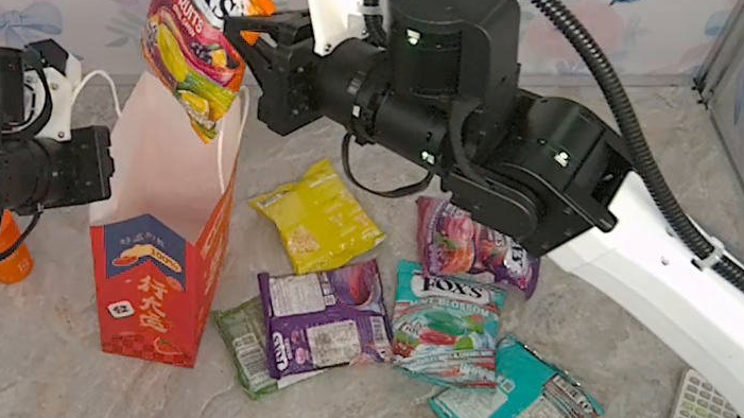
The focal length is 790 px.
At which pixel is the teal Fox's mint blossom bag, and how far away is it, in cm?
(443, 332), 92.5 cm
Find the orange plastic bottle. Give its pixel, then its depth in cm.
(17, 266), 98.7 cm
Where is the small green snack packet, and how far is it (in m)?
(241, 323), 0.963 m
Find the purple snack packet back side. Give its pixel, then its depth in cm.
(327, 318), 94.4 cm
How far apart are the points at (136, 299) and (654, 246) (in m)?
0.563
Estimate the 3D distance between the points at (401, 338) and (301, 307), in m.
0.123
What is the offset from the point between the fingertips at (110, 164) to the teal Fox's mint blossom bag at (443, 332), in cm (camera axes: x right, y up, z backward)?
35.8, -19.6, -13.4
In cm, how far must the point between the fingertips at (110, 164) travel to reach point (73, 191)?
10.3
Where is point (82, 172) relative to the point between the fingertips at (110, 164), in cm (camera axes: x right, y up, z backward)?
-0.2, -0.6, 10.4
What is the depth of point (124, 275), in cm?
80.4
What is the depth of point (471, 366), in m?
0.900
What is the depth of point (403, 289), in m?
0.989
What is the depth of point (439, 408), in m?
0.892
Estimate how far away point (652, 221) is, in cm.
44.1
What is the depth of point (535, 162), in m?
0.433
